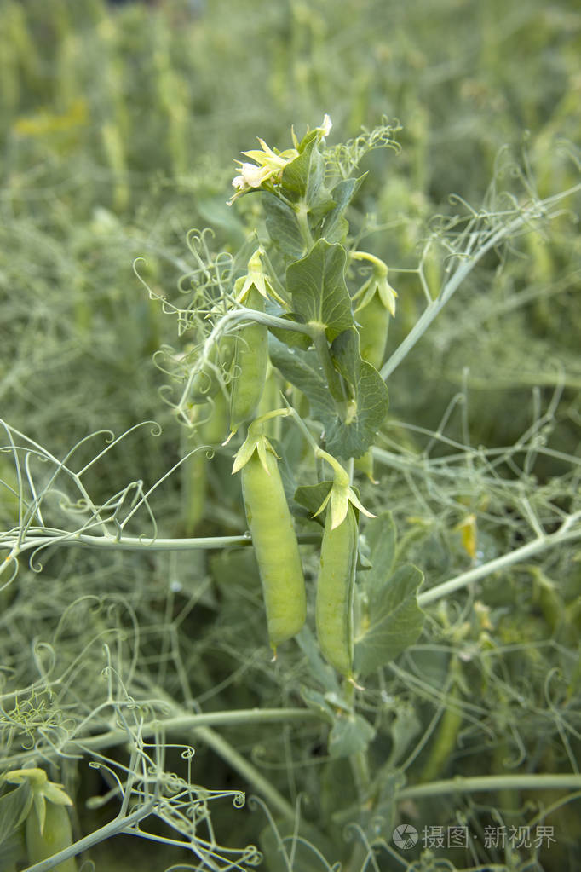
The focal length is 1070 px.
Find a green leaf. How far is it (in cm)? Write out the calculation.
Pixel: (360, 401)
Endpoints: (353, 327), (357, 456)
Size in the image = sqrt((357 - 353)^2 + (456 - 327)^2) = 129 px
Actual size: about 4.6 cm
Depth = focal length * actual size / size in the image = 1070 * 4.6 / 129 = 38.2 cm
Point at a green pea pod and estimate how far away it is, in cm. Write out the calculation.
Pixel: (273, 548)
Endpoints: (256, 453), (289, 638)
Size in the image = sqrt((289 - 256)^2 + (638 - 453)^2) = 188 px
Actual size: about 6.5 cm
Depth = focal length * actual size / size in the image = 1070 * 6.5 / 188 = 37.0 cm
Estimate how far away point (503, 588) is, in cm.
50.7
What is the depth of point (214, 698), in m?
0.549
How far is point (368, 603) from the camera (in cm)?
42.8
